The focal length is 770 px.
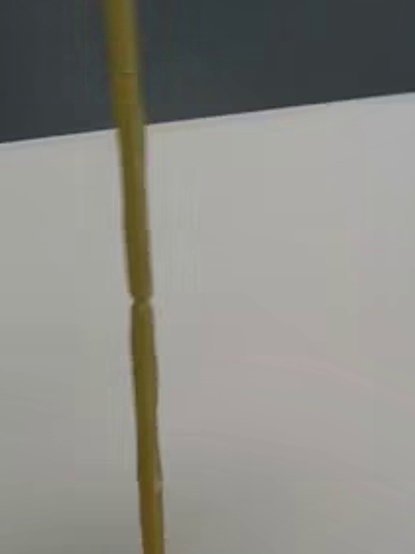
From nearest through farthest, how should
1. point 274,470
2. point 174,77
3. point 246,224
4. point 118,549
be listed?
point 118,549, point 274,470, point 246,224, point 174,77

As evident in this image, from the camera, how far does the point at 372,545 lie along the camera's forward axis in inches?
14.35

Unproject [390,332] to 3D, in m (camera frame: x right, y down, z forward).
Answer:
(0.104, 0.033, 0.448)

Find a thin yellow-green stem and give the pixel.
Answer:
[140, 376]

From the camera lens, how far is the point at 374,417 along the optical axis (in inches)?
16.11

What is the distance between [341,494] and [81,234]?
0.637 ft

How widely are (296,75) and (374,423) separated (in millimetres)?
1600

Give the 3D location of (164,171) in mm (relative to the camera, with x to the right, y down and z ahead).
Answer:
(-26, -62, 472)

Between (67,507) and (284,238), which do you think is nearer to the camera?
(67,507)

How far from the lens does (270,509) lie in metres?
0.360

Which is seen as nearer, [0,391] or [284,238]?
[0,391]

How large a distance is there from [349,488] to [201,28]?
1.679 m

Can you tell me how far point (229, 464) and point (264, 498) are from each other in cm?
2.3

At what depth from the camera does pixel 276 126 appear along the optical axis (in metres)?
0.525

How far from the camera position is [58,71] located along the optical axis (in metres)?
1.710

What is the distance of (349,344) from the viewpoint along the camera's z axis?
1.422ft

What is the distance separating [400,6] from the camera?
2.215 metres

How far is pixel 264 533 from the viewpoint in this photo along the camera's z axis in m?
0.352
